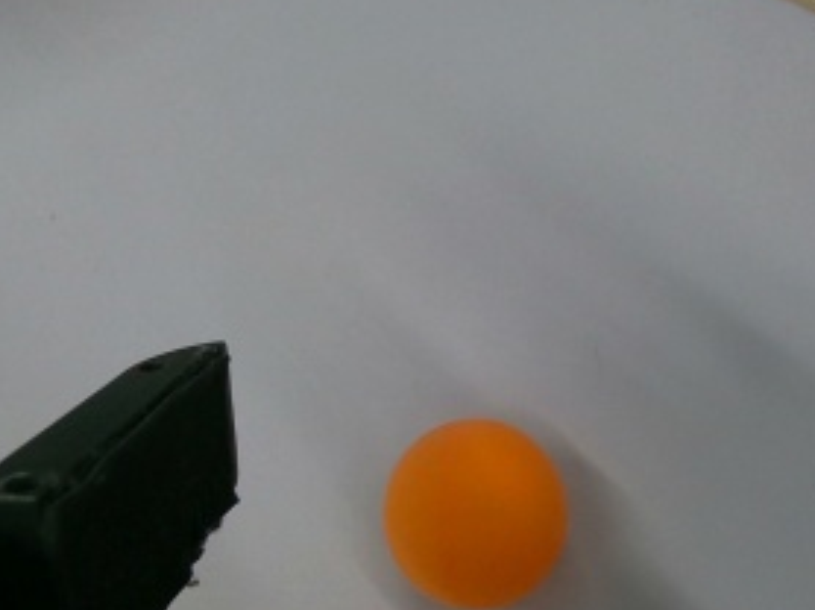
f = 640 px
- is the small orange ball thinner than 7 cm across
Answer in JSON.
- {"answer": true}
- If I'm looking through this camera, how far away is the small orange ball (centimeters)? Answer in JSON.
- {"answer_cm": 12}
